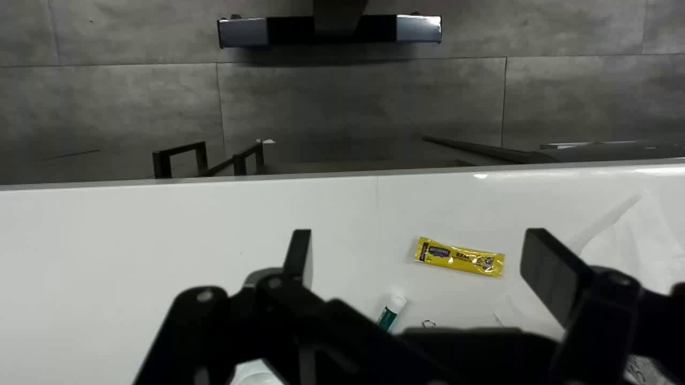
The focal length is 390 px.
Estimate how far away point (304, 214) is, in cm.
44.3
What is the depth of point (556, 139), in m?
1.34
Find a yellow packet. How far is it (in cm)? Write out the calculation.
Location: (460, 258)
Opposite edges: (415, 248), (503, 267)
Size in the image = √((503 − 415)² + (267 − 248)²) = 90 px
Real size ≈ 10.6 cm
Depth = focal length × real size ÷ size in the image = 390 × 10.6 ÷ 90 = 45.9 cm
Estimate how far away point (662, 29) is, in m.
1.27
